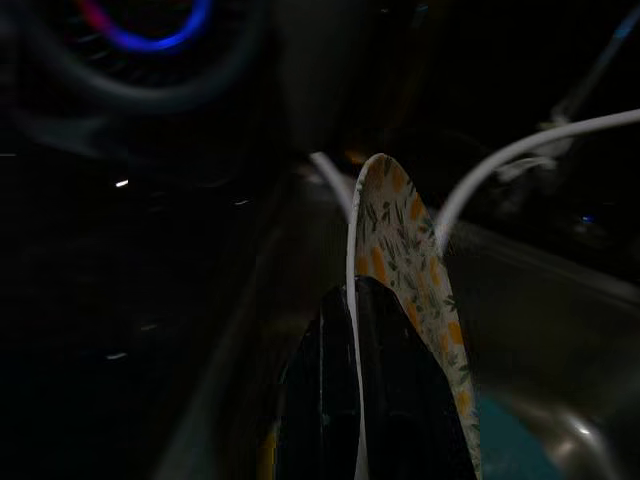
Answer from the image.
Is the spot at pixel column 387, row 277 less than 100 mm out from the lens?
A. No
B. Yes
A

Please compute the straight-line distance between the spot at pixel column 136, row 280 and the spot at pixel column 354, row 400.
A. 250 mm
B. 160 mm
B

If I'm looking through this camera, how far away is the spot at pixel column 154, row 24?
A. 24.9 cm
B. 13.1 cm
A

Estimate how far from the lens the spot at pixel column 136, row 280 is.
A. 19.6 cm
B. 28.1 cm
A

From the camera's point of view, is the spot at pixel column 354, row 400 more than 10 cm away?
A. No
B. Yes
A

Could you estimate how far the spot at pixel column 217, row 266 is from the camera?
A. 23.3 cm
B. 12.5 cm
A

